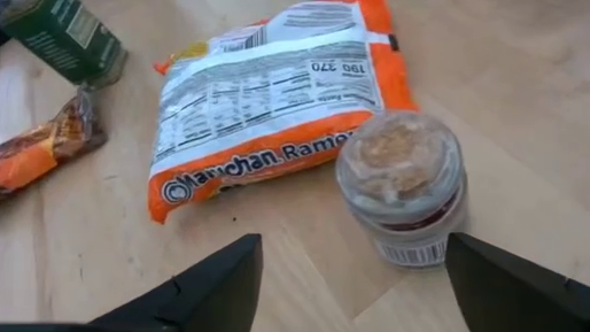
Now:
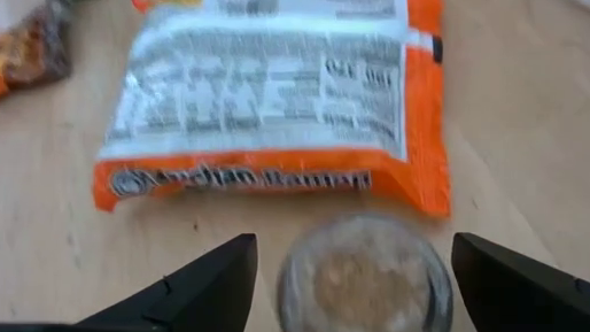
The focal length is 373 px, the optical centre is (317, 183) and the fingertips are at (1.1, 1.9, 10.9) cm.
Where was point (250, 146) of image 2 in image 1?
[268, 132]
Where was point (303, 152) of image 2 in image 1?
[309, 124]
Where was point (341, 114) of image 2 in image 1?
[331, 95]
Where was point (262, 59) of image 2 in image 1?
[263, 73]
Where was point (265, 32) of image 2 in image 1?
[262, 56]
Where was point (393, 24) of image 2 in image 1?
[356, 32]
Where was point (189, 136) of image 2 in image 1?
[219, 136]
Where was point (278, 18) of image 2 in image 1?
[270, 45]
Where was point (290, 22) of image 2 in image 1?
[279, 45]
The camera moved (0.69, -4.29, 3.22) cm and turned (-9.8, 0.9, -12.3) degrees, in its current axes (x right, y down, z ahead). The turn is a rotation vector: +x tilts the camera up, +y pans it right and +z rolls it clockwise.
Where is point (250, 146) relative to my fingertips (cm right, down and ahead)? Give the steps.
Same point in image 1: (268, 132)
Lens distortion: small
Corrected for the turn = (268, 132) rotated by (9.8, -0.9, 12.3) degrees = (279, 55)
Shift in y = 55 - 146 = -91 px
Pixels from centre = 55 - 183 = -128 px
Depth = (focal length × move down - pixels from centre × move ahead) / shift = (373 × (-4.29) - (-128) × 3.22) / (-91) = (-1600.17 - (-412.16)) / (-91) = -1188.01 / (-91) = 13.1 cm
Right of the camera = (x - centre x) × depth / focal length = (250 - 317) × 13.1 / 373 = -2.4 cm
Down from the camera = (y - centre y) × depth / focal length = (146 - 183) × 13.1 / 373 = -1.3 cm
Offset = (right, down, depth) - fingertips = (-2.4, -1.3, 13.1) - (1.1, 1.9, 10.9) = (-3.5, -3.2, 2.2) cm
Between the fingers? no
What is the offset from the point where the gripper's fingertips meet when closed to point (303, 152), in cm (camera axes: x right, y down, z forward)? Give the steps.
Same point in image 1: (309, 124)
Lens distortion: small
Corrected for the turn = (309, 124) rotated by (9.8, -0.9, 12.3) degrees = (323, 56)
Shift in y = 56 - 152 = -96 px
Pixels from centre = 56 - 183 = -127 px
Depth = (focal length × move down - pixels from centre × move ahead) / shift = (373 × (-4.29) - (-127) × 3.22) / (-96) = (-1600.17 - (-408.94)) / (-96) = -1191.23 / (-96) = 12.4 cm
Right of the camera = (x - centre x) × depth / focal length = (303 - 317) × 12.4 / 373 = -0.5 cm
Down from the camera = (y - centre y) × depth / focal length = (152 - 183) × 12.4 / 373 = -1.0 cm
Offset = (right, down, depth) - fingertips = (-0.5, -1.0, 12.4) - (1.1, 1.9, 10.9) = (-1.6, -2.9, 1.5) cm
Between the fingers? no
